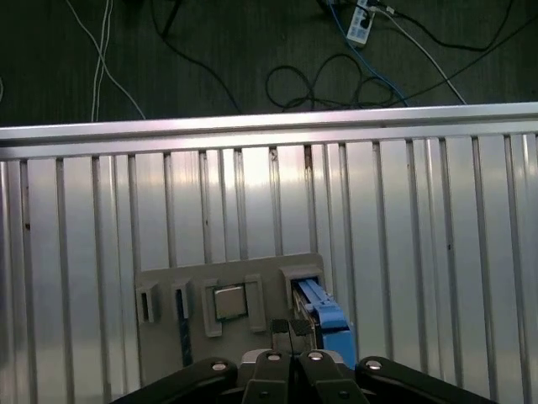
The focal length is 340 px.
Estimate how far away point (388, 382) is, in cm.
10.4
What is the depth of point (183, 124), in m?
0.376
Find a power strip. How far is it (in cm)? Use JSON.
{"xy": [357, 33], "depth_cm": 122.7}
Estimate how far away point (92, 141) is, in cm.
37.5
